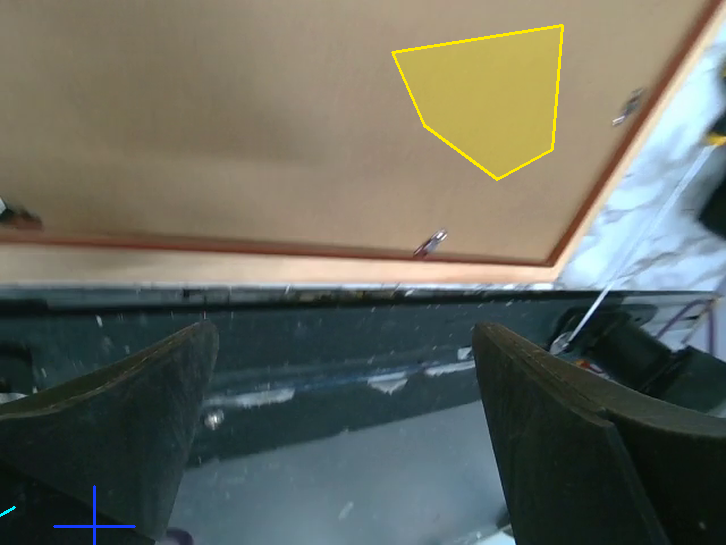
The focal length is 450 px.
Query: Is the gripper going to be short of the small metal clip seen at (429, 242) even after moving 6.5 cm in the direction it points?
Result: yes
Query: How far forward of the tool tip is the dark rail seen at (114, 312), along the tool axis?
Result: 3.1 cm
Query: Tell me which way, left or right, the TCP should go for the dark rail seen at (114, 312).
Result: left
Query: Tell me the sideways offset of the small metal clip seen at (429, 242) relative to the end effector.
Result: right 4.2 cm
